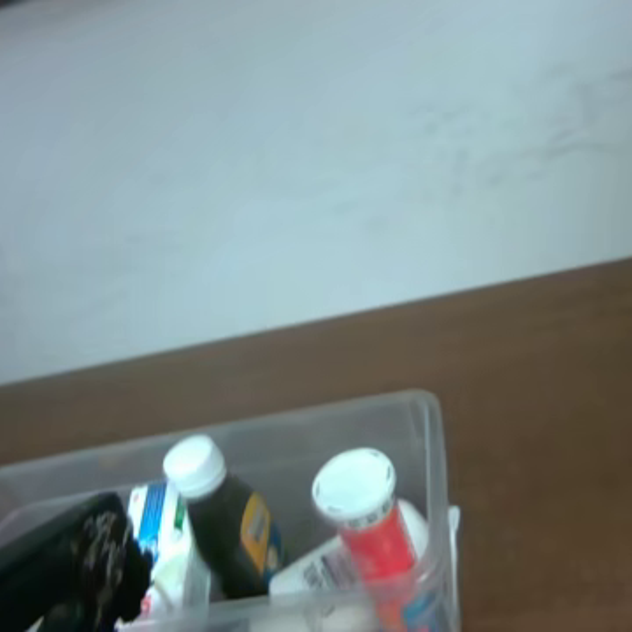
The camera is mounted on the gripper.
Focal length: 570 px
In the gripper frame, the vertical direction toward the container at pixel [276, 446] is down.
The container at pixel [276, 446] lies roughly 28 cm from the fingertips.
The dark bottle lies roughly 27 cm from the fingertips.
